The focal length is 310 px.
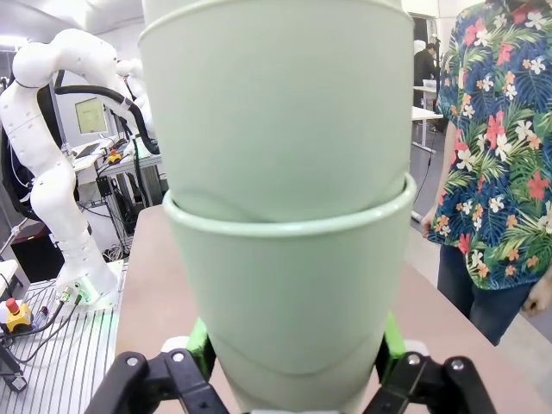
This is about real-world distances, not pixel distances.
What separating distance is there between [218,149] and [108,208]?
7.994 ft

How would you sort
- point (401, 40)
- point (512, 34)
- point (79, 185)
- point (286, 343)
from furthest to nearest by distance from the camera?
1. point (79, 185)
2. point (512, 34)
3. point (286, 343)
4. point (401, 40)

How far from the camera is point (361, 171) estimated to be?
6.7 cm

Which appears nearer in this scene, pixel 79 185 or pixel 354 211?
pixel 354 211

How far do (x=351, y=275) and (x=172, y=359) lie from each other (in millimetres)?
68

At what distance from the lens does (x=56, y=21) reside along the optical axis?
10.193 ft

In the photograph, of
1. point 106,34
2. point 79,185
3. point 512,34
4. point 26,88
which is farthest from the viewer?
point 106,34

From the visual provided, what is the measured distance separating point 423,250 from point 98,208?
2.483 metres

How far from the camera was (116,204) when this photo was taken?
219.7cm

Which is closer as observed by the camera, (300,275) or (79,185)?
(300,275)

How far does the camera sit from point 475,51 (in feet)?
1.659

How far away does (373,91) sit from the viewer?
60mm

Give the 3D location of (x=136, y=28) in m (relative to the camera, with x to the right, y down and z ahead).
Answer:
(-2.536, -3.381, 4.542)

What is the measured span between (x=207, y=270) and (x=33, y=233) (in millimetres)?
2475

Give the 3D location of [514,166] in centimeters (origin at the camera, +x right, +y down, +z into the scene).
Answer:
(45.9, -9.5, 47.1)

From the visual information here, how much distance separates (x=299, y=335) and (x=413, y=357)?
0.154 ft

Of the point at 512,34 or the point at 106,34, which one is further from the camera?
the point at 106,34

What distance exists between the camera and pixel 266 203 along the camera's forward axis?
0.067m

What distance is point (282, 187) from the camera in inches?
2.57

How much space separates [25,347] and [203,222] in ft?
3.138

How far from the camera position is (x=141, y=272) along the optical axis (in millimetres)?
678

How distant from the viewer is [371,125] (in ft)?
0.208

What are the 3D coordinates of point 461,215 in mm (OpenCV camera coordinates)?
(438, 0, 646)
